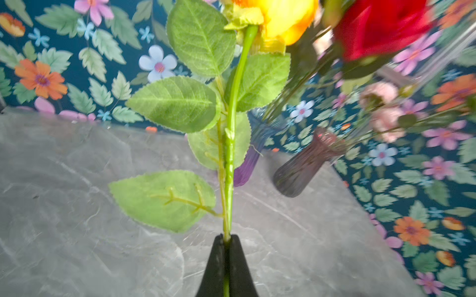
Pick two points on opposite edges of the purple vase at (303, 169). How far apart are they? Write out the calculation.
Physical size ~ 22.8 cm
Opposite edges: (281, 193), (335, 135)
Apparent size = sqrt((335 - 281)**2 + (193 - 135)**2) = 79 px
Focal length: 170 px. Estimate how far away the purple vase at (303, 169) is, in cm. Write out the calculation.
Distance = focal length * physical size / apparent size = 170 * 22.8 / 79 = 49.1 cm
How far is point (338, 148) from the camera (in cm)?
43.1
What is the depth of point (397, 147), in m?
0.648
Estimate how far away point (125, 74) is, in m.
0.420
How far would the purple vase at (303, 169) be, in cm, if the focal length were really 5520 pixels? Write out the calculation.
Distance = focal length * physical size / apparent size = 5520 * 22.8 / 79 = 1593.1 cm
